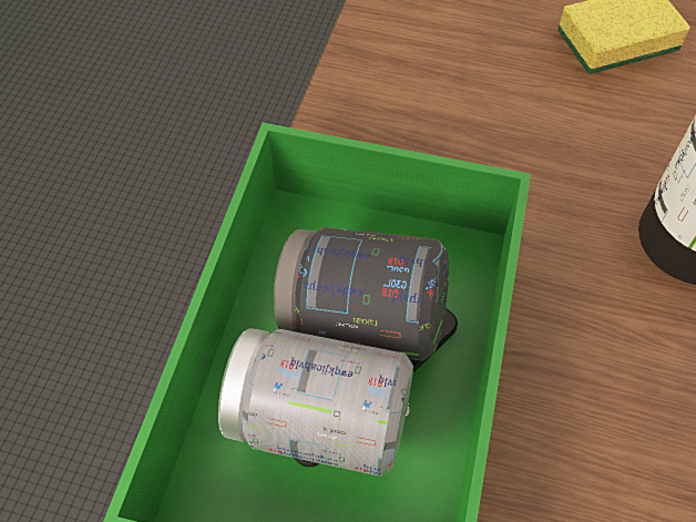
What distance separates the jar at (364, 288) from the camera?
The camera sees the jar at (364, 288) at a depth of 495 mm.
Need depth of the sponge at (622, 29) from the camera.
The sponge at (622, 29) appears at a camera distance of 711 mm.
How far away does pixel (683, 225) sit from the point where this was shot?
Pixel (683, 225) lies at roughly 564 mm from the camera.
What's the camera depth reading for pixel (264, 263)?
From where the picture was taken, pixel (264, 263) is about 611 mm away.
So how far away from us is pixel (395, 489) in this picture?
From the viewpoint of this photo, pixel (395, 489) is 518 mm away.
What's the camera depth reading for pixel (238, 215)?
Pixel (238, 215) has a depth from the camera of 556 mm.
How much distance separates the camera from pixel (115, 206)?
Relative to the camera, pixel (115, 206) sits at a depth of 1620 mm.
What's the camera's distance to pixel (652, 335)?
Looking through the camera, pixel (652, 335) is about 581 mm away.
